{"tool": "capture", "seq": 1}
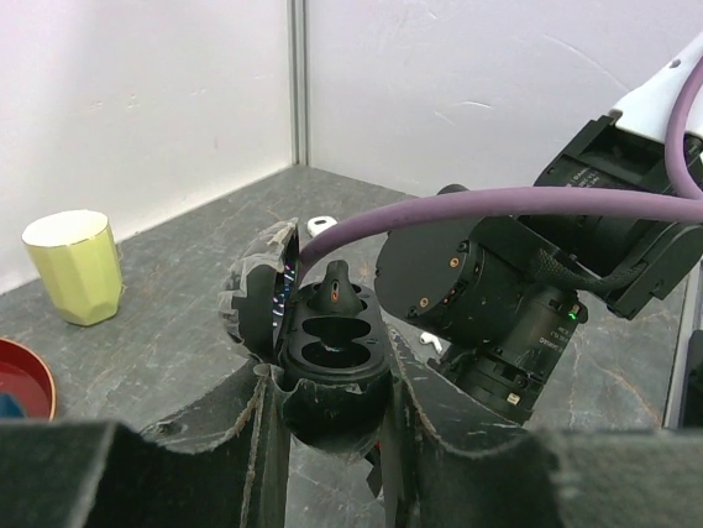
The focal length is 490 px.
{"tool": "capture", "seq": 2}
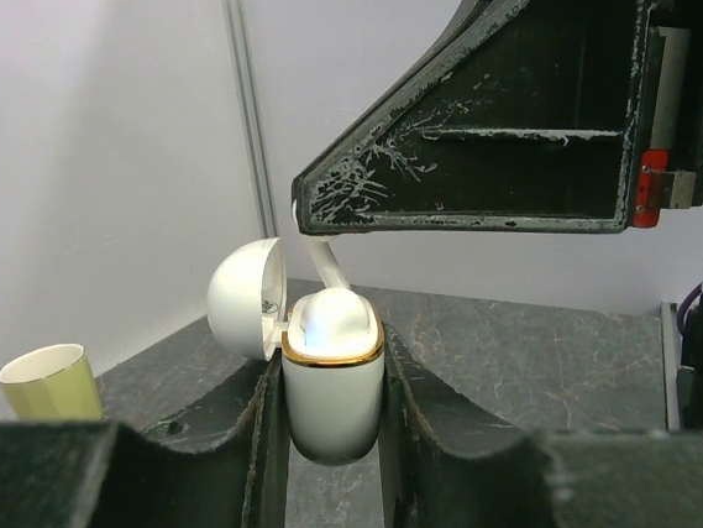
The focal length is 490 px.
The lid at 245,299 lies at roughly 10 centimetres from the camera.
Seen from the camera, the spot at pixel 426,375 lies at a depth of 11 centimetres.
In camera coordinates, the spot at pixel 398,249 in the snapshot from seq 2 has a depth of 91 centimetres.
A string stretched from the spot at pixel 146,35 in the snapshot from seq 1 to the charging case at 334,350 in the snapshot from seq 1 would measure 72 centimetres.
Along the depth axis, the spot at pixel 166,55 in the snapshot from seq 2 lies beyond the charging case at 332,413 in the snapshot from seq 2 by 70 centimetres.
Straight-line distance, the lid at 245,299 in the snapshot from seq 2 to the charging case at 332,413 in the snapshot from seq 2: 3 centimetres.
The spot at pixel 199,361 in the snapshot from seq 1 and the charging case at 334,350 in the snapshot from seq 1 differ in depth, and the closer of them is the charging case at 334,350 in the snapshot from seq 1.
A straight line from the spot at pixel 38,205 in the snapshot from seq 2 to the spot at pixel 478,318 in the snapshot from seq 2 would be 65 centimetres long.
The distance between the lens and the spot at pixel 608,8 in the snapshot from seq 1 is 65 centimetres.
